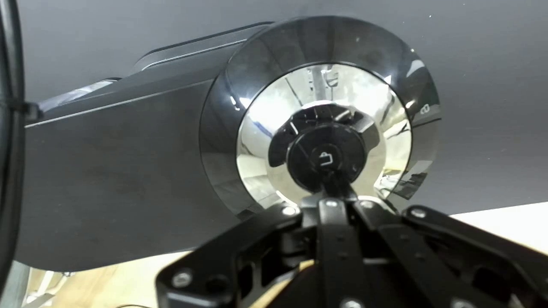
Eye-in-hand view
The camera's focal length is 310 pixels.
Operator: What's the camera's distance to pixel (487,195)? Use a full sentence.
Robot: As far as I can tell, pixel (487,195) is 558 mm from the camera.
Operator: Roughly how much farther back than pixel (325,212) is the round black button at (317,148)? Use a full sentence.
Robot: The depth gap between pixel (325,212) and the farther round black button at (317,148) is 42 mm.
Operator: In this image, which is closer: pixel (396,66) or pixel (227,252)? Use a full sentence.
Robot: Of pixel (396,66) and pixel (227,252), the lower depth value goes to pixel (227,252).
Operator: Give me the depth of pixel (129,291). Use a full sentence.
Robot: Pixel (129,291) lies at roughly 1647 mm from the camera.
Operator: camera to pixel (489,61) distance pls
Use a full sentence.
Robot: The range from the camera to pixel (489,61) is 459 mm.
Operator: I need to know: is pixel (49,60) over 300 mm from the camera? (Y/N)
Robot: Y
